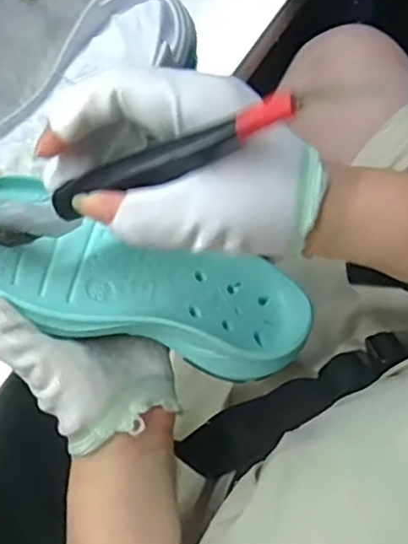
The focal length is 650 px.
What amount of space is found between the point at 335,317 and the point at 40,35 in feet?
1.066

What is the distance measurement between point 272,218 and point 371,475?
0.108 meters

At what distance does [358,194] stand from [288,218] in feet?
0.122

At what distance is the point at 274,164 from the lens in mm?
265

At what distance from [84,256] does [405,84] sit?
0.349 m

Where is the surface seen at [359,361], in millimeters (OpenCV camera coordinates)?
(87, 50, 360)

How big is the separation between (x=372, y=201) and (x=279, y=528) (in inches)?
5.53

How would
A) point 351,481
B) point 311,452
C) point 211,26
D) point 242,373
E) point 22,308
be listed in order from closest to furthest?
1. point 351,481
2. point 311,452
3. point 22,308
4. point 242,373
5. point 211,26

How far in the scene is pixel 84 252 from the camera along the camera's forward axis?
34.7 cm

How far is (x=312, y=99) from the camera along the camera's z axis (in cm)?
56.3

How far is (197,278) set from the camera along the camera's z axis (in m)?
0.367

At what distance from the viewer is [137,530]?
0.326 meters

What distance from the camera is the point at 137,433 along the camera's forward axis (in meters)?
0.321

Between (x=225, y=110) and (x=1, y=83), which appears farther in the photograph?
(x=1, y=83)

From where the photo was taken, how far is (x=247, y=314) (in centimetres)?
37.1

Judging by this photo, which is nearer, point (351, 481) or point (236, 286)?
point (351, 481)

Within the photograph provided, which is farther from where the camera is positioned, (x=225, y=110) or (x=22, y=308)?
(x=22, y=308)

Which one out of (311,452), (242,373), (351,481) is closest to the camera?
(351,481)

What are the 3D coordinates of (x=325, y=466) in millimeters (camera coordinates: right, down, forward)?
(49, 79, 261)

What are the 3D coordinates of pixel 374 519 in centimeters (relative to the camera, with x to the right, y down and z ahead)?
(6.0, 8.6, 22.5)

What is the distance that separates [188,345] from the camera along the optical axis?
1.138ft

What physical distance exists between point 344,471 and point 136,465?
117mm

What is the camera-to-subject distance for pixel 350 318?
404mm
